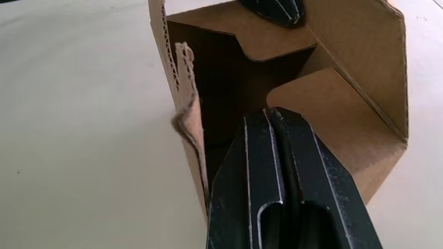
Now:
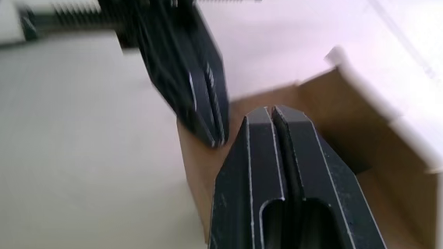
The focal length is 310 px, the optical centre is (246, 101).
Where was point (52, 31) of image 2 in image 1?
moved
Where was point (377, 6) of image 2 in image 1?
out of view
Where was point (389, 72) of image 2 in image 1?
out of view
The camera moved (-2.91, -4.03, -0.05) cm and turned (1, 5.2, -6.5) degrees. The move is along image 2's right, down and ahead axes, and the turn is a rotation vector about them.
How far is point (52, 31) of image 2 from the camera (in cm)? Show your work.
In image 1: it moved, so can't triangulate
Depth by eye ≈ 13.5 cm
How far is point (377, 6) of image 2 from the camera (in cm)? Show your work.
In image 1: out of view, so can't triangulate
Depth by eye ≈ 32.1 cm
